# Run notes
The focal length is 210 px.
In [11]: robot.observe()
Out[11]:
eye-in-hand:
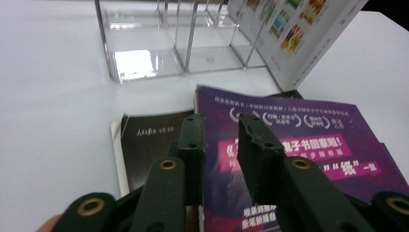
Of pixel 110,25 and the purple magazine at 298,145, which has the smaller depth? purple magazine at 298,145
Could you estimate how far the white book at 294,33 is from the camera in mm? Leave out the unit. 234
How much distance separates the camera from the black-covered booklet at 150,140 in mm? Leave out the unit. 175
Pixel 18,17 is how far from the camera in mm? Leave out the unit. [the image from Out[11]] 249
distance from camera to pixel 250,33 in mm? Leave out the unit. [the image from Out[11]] 306
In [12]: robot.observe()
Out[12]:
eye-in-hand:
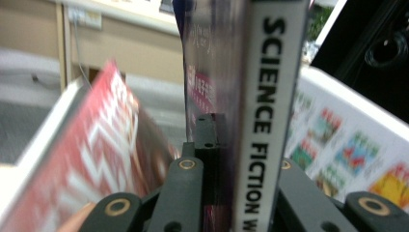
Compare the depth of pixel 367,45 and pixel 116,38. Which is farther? pixel 116,38
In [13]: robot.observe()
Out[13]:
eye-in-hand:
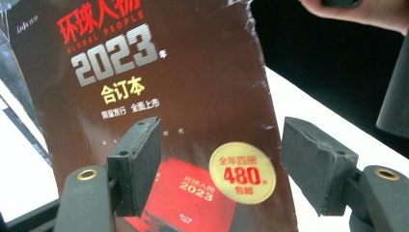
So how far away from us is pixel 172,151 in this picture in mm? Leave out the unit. 155
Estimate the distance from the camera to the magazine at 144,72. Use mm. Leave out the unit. 140
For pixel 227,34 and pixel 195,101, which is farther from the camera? pixel 195,101
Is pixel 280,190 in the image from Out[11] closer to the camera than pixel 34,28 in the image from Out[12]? yes
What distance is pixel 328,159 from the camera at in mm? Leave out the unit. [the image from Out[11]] 182
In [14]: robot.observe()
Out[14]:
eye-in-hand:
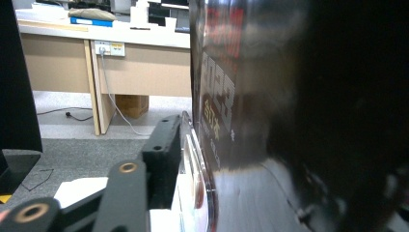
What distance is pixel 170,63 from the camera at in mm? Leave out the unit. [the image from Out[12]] 1435
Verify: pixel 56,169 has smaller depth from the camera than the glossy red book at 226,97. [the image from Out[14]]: no
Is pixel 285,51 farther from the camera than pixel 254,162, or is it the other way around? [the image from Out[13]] pixel 285,51
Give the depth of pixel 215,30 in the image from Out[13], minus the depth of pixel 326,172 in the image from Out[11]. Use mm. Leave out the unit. -61
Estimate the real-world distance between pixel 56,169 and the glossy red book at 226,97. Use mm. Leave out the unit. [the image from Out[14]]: 1415
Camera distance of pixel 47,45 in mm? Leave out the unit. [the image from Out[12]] 1250
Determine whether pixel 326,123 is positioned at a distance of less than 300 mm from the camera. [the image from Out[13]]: no
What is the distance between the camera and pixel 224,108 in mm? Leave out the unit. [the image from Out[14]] 120
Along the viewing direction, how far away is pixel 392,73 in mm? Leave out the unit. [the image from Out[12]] 1055
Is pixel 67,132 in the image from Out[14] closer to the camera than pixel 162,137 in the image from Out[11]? no
